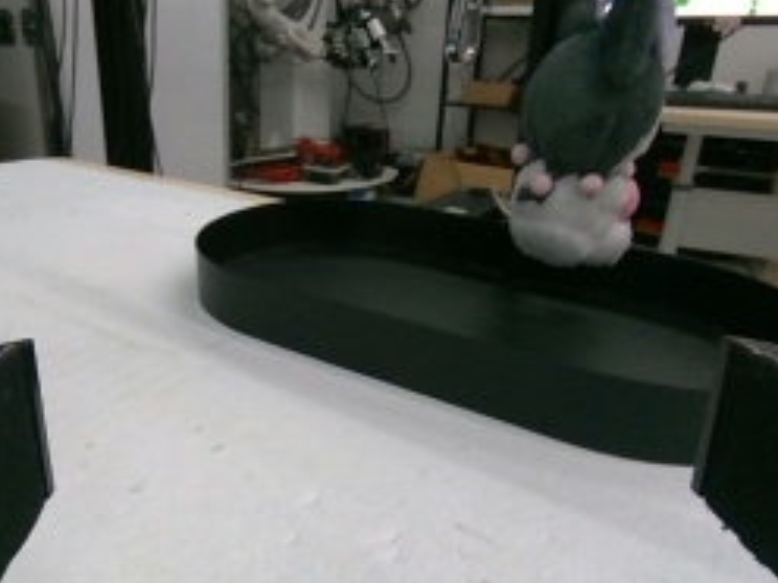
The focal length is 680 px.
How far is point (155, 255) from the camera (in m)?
0.428
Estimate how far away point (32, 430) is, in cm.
8.7
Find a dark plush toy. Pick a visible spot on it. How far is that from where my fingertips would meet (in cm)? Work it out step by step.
Where the fingertips would meet: pixel (352, 377), depth ~ 11.2 cm
Dark plush toy: pixel (594, 83), depth ~ 27.6 cm
Forward = object depth - fingertip depth = 27.6 - 11.2 = 16.4 cm
Right of the fingertips ~ 11.2 cm
Down from the fingertips ~ -11.0 cm
Total distance = sqrt(forward**2 + right**2 + down**2) = sqrt(16.4**2 + 11.2**2 + (-11.0)**2) = 22.7 cm
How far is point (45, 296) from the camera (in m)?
0.363
